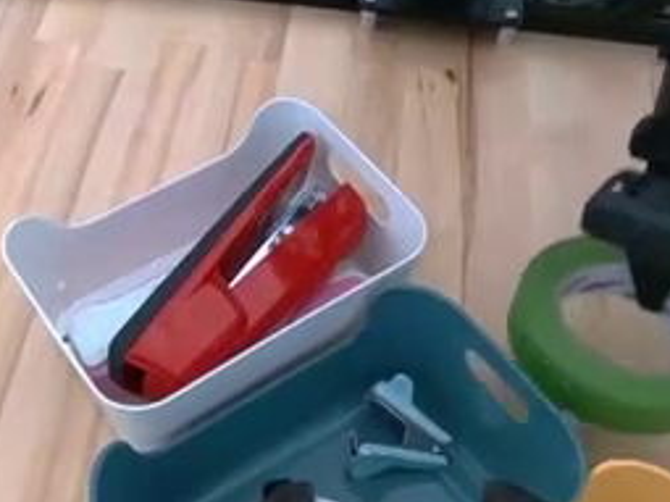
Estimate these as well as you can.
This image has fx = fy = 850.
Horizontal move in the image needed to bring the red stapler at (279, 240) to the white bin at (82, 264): left.
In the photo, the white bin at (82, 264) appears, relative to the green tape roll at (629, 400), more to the left.
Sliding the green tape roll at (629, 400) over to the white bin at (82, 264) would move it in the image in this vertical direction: up.
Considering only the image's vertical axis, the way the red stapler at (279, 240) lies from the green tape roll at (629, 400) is up.
